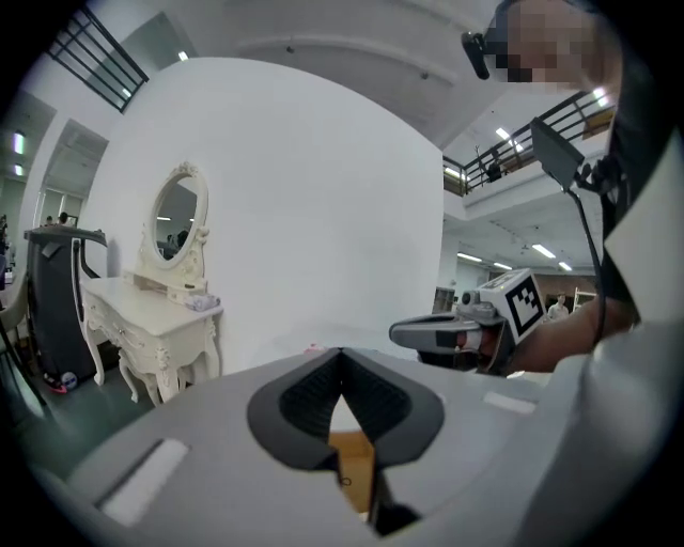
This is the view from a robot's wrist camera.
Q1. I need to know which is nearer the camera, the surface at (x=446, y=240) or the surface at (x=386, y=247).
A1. the surface at (x=386, y=247)

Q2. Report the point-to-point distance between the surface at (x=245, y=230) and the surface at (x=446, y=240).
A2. 454 centimeters

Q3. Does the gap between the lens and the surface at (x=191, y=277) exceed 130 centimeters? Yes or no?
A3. no

